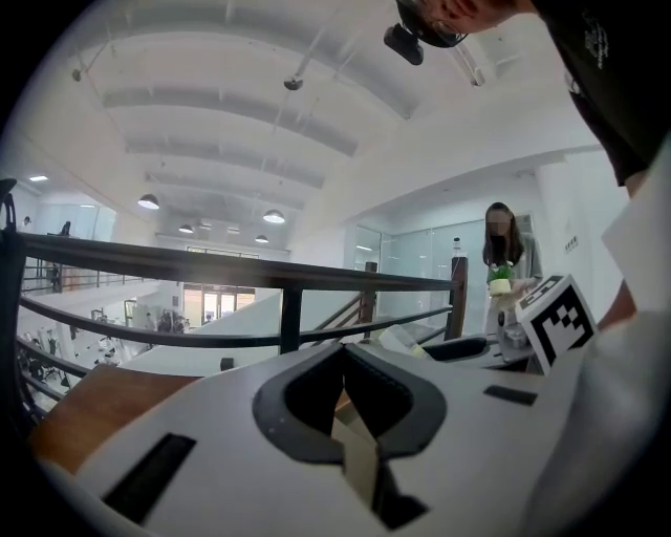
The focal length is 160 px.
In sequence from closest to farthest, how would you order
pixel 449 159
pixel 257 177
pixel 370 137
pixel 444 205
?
pixel 449 159 → pixel 370 137 → pixel 444 205 → pixel 257 177

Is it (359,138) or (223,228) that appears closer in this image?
(359,138)

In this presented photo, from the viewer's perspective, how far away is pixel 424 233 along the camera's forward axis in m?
3.531

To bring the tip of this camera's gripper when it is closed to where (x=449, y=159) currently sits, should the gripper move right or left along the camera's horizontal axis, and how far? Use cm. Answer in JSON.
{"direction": "right", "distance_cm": 122.7}

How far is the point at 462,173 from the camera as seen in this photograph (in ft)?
4.076

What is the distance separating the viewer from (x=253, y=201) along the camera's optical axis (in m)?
4.551

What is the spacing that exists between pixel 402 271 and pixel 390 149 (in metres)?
2.865

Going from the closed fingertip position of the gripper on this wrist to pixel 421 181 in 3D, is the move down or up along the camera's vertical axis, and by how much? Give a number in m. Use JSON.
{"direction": "up", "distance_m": 1.109}

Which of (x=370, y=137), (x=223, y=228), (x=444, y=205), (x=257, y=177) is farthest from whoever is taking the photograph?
(x=223, y=228)

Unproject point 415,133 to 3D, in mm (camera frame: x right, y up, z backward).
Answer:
(1084, 1900, -1701)

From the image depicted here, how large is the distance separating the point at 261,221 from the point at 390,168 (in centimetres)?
479.6

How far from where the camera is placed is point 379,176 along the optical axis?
90.39 inches

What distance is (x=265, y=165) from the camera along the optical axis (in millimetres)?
3228

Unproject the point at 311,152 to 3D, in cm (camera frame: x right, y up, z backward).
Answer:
(-57.5, 249.3, -294.1)

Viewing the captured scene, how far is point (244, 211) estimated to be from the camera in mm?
4768

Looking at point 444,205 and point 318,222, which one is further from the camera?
point 318,222

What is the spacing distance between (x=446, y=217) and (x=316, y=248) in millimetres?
3343

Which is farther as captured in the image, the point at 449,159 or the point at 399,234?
the point at 399,234

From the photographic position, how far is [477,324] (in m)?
2.375

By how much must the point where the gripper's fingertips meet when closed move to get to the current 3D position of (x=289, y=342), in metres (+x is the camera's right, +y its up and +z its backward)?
(-0.155, -0.170, -0.332)

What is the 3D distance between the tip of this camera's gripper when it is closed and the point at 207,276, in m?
0.386

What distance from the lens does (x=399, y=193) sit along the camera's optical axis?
1953 mm

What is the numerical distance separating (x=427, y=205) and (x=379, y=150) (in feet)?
5.543

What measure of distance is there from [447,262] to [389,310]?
1957mm

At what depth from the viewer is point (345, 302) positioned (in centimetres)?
235.6

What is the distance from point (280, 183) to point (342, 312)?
358.1 cm

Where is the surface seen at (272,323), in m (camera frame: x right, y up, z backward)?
(-0.759, -0.631, -1.675)
